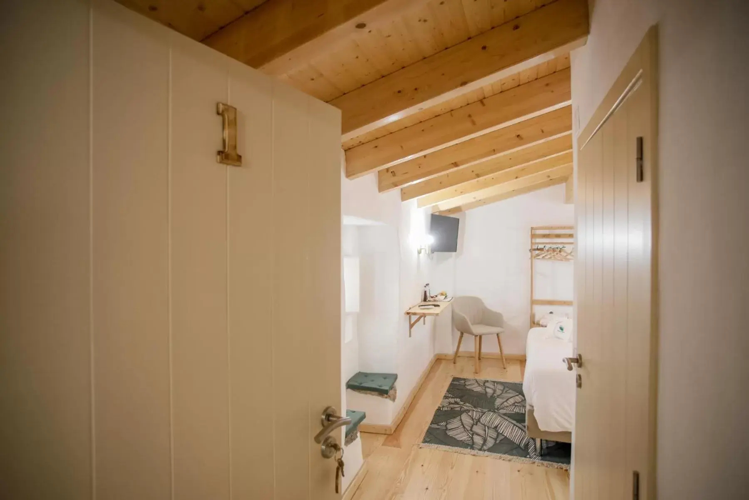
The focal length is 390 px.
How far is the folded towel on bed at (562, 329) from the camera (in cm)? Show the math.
Edges: (565, 317), (565, 341)
Actual size ≈ 25.7 cm
Size in pixels = 341 - 317 = 24 px
Depth = focal length · actual size / size in pixels = 390 · 25.7 / 24 = 417.6 cm
